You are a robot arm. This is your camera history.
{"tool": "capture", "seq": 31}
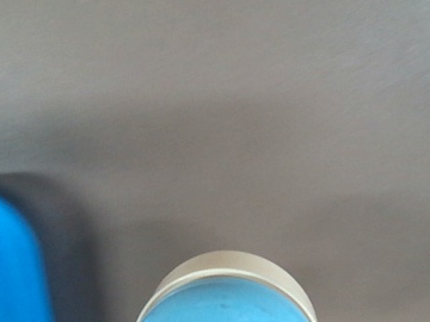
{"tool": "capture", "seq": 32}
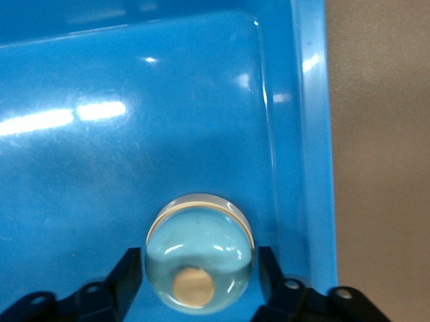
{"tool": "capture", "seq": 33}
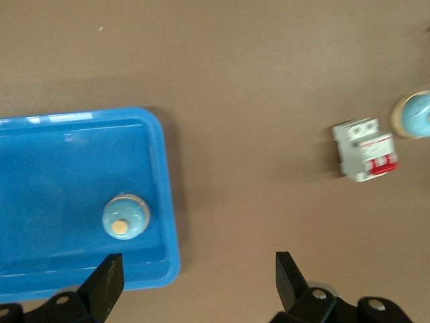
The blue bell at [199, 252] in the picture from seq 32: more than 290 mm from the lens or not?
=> No.
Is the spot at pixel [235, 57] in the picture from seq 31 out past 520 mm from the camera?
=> No.
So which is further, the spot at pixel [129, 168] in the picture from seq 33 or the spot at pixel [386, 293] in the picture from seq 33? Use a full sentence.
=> Of the spot at pixel [129, 168] in the picture from seq 33 and the spot at pixel [386, 293] in the picture from seq 33, the more distant from the viewpoint is the spot at pixel [386, 293] in the picture from seq 33.
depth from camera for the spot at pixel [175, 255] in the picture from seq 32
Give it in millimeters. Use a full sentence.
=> Along the camera's viewing axis, the spot at pixel [175, 255] in the picture from seq 32 is 129 mm out.
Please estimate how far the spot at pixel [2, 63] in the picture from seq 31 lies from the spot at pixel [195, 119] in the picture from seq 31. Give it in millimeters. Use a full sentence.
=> The vector from the spot at pixel [2, 63] in the picture from seq 31 to the spot at pixel [195, 119] in the picture from seq 31 has a length of 97 mm.
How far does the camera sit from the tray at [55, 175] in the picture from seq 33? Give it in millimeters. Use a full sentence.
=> The tray at [55, 175] in the picture from seq 33 has a depth from the camera of 370 mm.
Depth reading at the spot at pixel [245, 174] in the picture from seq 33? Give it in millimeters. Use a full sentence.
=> The camera is separated from the spot at pixel [245, 174] in the picture from seq 33 by 383 mm.
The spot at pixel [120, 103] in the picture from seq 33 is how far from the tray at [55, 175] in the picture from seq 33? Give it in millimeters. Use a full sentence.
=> The vector from the tray at [55, 175] in the picture from seq 33 to the spot at pixel [120, 103] in the picture from seq 33 has a length of 142 mm.
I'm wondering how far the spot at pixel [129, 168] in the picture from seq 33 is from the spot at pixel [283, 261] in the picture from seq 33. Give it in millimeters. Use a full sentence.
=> The straight-line distance between the spot at pixel [283, 261] in the picture from seq 33 and the spot at pixel [129, 168] in the picture from seq 33 is 288 mm.
